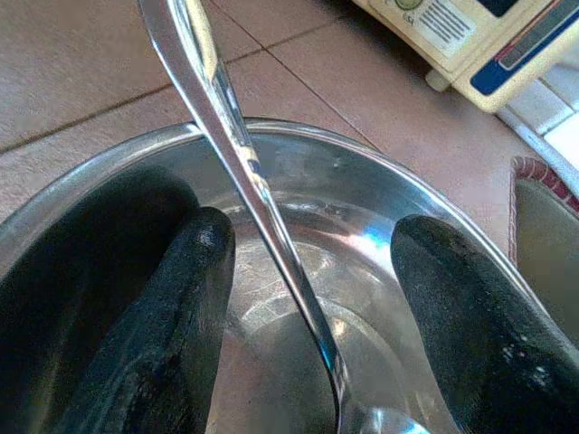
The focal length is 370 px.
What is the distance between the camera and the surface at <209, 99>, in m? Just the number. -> 0.077
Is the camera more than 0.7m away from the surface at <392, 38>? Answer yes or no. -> No.
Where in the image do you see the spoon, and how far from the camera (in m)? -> <237, 162>, 0.085m
